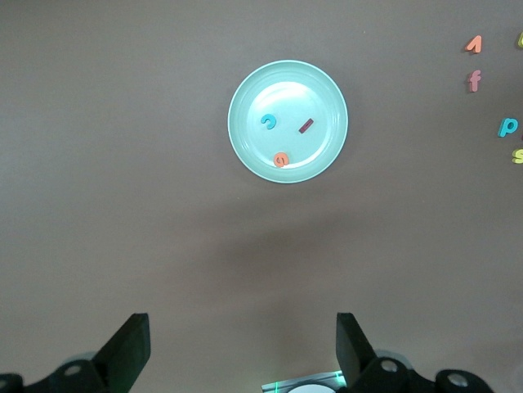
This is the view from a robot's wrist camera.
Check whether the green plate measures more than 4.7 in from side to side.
yes
